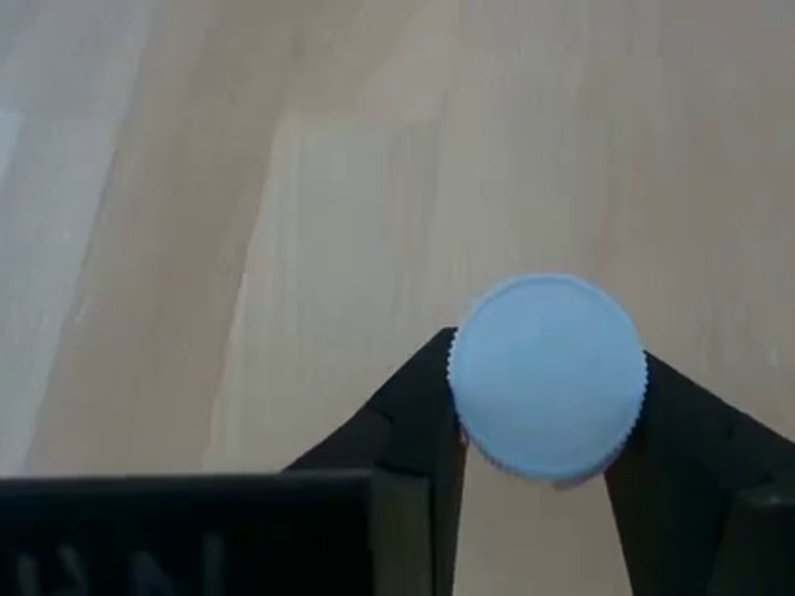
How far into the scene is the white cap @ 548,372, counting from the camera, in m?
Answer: Approx. 0.083m.
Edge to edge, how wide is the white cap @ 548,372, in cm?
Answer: Approx. 2.6cm.
